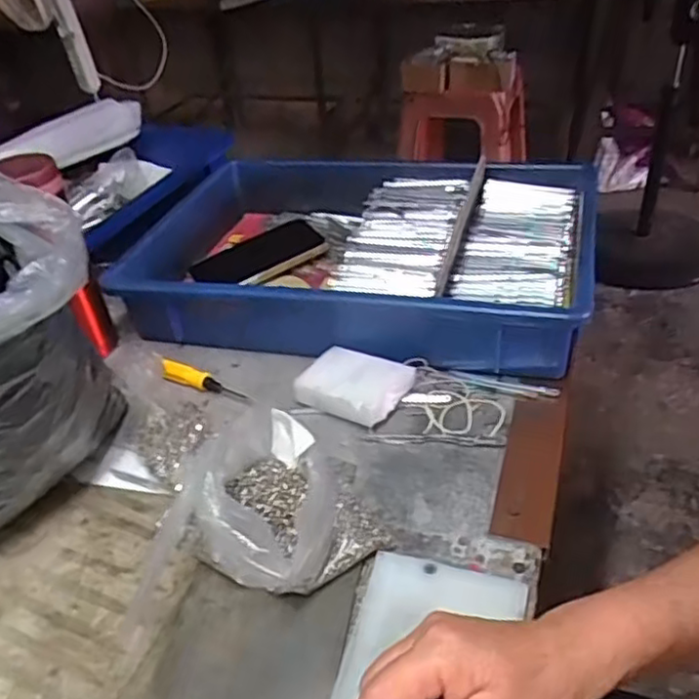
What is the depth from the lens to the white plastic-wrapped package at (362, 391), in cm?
55.3
